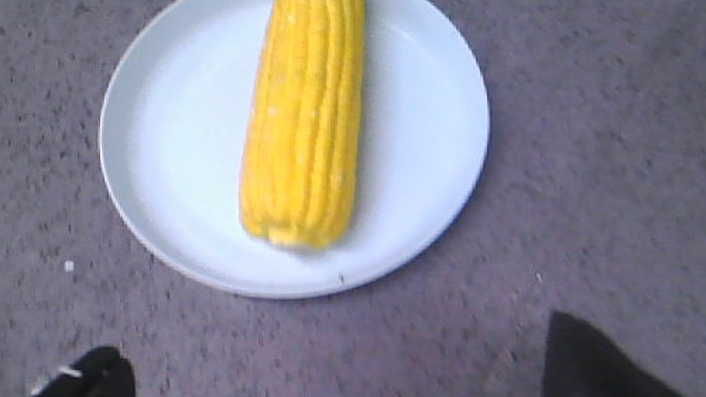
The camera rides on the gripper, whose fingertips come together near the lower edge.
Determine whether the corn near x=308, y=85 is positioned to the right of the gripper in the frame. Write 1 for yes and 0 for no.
0

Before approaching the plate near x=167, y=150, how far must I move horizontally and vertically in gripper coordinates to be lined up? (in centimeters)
left by 8.6 / down by 2.6

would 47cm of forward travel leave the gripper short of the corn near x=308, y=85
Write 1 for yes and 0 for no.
0

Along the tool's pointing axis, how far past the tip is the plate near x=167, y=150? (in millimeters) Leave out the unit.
234

